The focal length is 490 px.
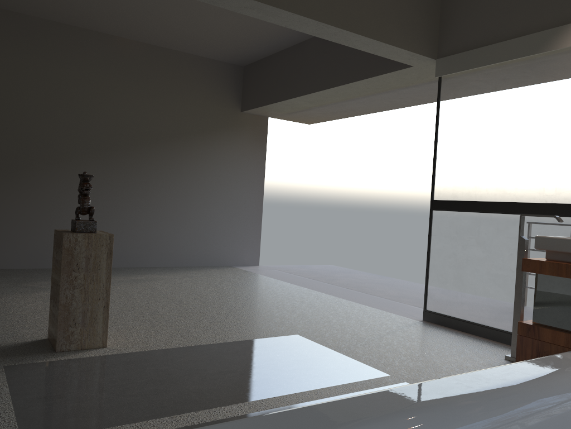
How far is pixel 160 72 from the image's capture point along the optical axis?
6.73 m

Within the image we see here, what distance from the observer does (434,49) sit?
4.35 m

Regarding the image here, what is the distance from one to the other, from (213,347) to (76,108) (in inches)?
167

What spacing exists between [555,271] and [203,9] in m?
4.28

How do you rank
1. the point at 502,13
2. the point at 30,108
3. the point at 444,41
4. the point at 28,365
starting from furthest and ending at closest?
1. the point at 30,108
2. the point at 444,41
3. the point at 502,13
4. the point at 28,365

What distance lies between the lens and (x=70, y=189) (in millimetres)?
6165

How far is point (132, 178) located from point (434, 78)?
3984mm

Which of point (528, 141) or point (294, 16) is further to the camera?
point (528, 141)

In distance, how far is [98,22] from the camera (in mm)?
5945

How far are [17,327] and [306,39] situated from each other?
176 inches

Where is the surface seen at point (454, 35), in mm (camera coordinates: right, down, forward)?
(1446, -1485, 4226)

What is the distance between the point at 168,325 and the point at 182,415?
1568mm

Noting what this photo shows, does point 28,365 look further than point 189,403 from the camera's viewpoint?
Yes

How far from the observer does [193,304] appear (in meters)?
4.48

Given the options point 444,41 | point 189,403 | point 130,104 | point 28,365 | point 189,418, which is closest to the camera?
point 189,418

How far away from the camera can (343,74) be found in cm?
545

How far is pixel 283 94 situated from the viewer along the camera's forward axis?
21.2ft

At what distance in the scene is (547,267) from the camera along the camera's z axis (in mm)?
2985

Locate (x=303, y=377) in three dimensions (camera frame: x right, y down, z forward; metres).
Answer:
(0.10, 0.93, 2.73)

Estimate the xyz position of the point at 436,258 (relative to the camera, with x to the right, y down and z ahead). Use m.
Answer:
(2.18, 0.71, 7.11)

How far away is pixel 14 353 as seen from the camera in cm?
283

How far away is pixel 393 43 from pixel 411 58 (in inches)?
14.2

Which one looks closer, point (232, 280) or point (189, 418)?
point (189, 418)
